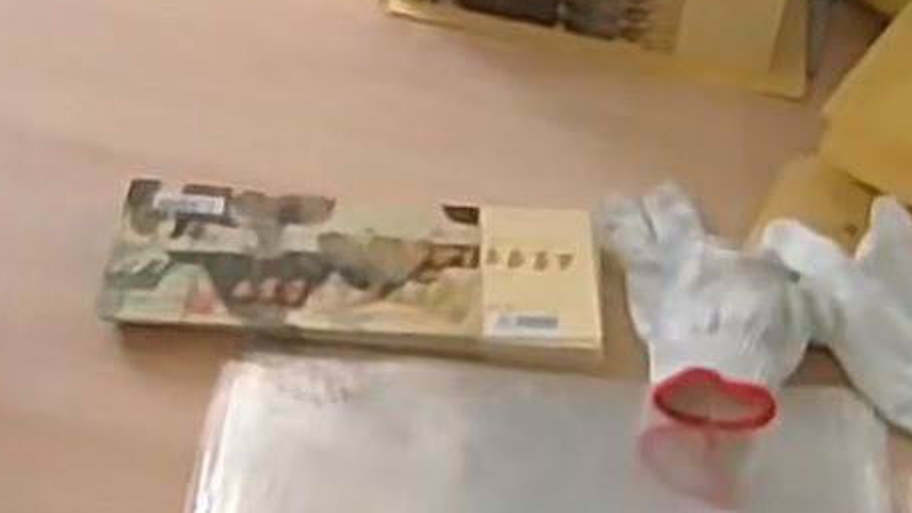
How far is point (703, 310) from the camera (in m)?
0.791
